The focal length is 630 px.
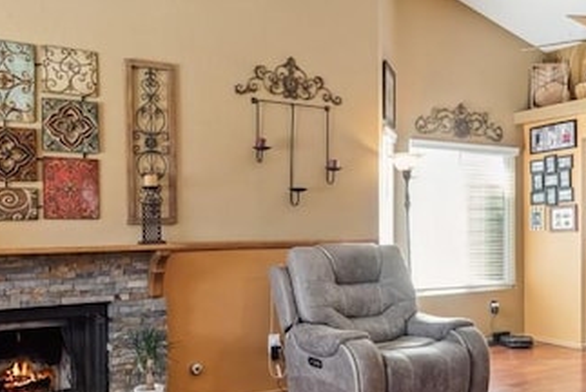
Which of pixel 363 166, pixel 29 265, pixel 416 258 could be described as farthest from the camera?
pixel 416 258

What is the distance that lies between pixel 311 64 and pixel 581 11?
2.76 meters

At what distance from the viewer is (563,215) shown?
5.90 m

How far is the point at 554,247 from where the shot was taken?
5982 mm

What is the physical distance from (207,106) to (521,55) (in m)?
3.69

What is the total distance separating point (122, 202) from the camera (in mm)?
3962

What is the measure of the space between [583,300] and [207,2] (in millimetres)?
4231

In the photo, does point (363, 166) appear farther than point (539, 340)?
No

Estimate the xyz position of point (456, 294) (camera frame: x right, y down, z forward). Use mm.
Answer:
(1569, 949, 5857)

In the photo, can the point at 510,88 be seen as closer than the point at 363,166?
No

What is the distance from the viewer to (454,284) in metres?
5.93

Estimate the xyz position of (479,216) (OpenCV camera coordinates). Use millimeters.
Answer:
(1882, 213, 6177)

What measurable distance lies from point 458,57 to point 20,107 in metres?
3.92

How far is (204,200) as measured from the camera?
4204mm

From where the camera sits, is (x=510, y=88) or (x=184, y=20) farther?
(x=510, y=88)

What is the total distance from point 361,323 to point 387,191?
5.68 ft

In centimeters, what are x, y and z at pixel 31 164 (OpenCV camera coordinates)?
(-149, -17, 375)

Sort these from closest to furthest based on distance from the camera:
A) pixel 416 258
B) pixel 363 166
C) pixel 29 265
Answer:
pixel 29 265, pixel 363 166, pixel 416 258

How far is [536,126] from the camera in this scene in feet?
20.4

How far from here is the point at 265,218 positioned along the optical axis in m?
4.39

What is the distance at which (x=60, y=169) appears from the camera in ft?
12.5

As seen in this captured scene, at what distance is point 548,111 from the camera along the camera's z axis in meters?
6.02

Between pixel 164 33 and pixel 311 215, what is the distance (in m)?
1.55
